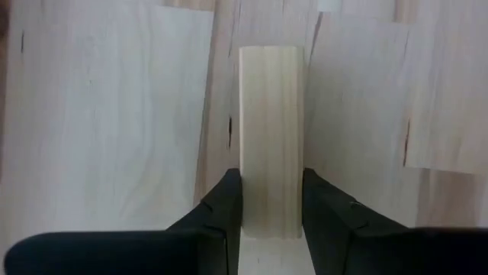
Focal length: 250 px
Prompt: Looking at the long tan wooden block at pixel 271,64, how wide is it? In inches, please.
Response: 0.9 inches

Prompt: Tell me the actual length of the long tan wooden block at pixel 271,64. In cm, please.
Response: 7.0 centimetres

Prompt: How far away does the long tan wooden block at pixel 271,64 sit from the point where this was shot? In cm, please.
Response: 9.0 centimetres

